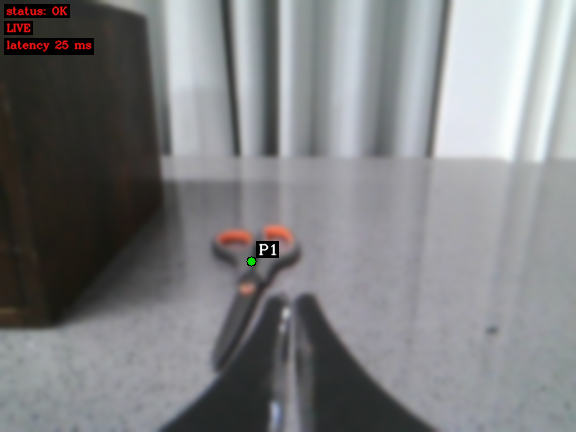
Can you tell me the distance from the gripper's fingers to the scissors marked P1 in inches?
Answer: 9.8 inches
